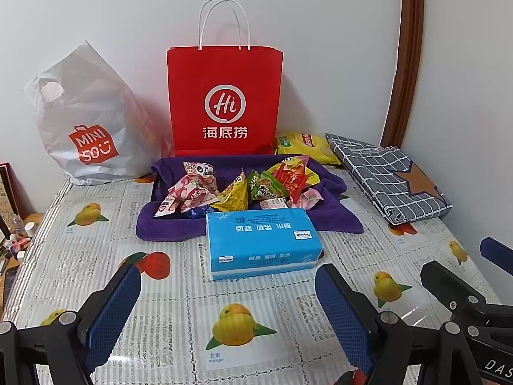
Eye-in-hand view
The straight-line distance between the white plastic bag at column 90, row 128 and the purple towel at column 167, row 228 is 25.4 centimetres.
The blue tissue pack is roughly 9.3 centimetres across.
Looking at the blue tissue pack and the white plastic bag at column 90, row 128, what sits nearer the lens is the blue tissue pack.
Between the red paper bag at column 224, row 103 and the purple towel, the lens is nearest to the purple towel.
